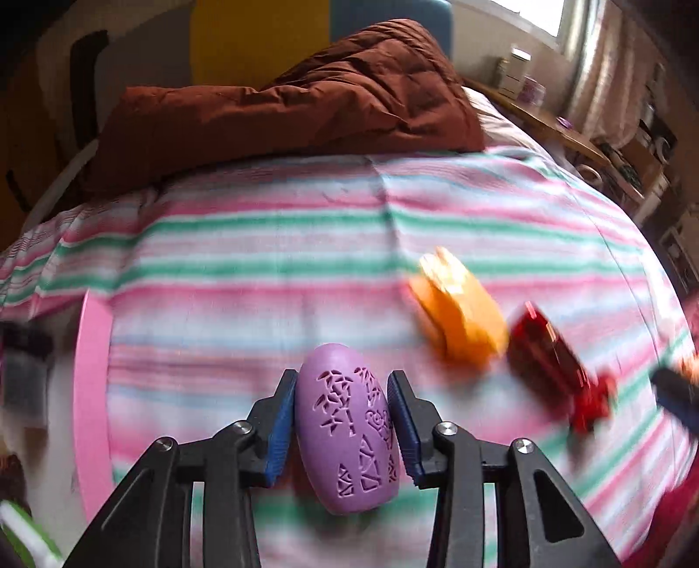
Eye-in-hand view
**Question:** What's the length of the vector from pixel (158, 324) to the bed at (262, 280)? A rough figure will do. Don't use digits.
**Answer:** seven centimetres

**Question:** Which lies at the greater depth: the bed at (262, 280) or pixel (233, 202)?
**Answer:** pixel (233, 202)

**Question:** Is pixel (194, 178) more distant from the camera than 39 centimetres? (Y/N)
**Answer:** N

